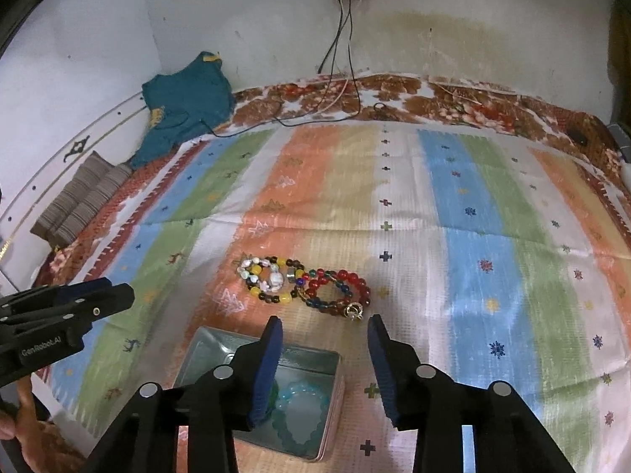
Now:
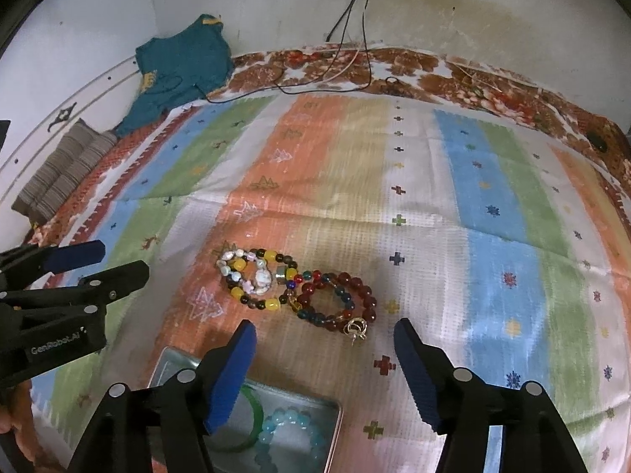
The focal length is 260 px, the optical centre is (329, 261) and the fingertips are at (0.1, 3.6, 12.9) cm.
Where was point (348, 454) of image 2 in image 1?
[353, 415]
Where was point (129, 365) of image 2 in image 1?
[159, 357]
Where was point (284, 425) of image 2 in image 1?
[298, 394]
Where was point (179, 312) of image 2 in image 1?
[206, 308]
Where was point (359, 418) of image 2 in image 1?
[361, 383]
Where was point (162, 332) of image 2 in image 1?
[191, 326]
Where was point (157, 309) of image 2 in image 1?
[186, 309]
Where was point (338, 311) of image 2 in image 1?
[339, 298]
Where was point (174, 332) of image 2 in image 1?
[202, 325]
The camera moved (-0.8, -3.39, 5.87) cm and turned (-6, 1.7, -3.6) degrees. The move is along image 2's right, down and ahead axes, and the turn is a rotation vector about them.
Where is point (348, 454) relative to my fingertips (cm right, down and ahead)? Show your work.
Same point in image 1: (353, 415)
Lens distortion: too large to triangulate
Estimated depth ≈ 16.3 cm
Right of the camera ≈ 1.5 cm
Down from the camera ≈ 15.2 cm
From the fingertips = (right, down, depth) − fingertips = (1.5, 15.2, 16.3) − (0.1, 3.6, 12.9) = (1.4, 11.6, 3.4) cm
If I closed now, would that point be between the fingertips? no
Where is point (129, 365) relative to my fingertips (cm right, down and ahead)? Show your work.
Same point in image 1: (159, 357)
Lens distortion: too large to triangulate
Estimated depth ≈ 19.9 cm
Right of the camera ≈ -21.4 cm
Down from the camera ≈ 11.1 cm
From the fingertips = (right, down, depth) − fingertips = (-21.4, 11.1, 19.9) − (0.1, 3.6, 12.9) = (-21.5, 7.5, 7.0) cm
If I closed now, would that point be between the fingertips? no
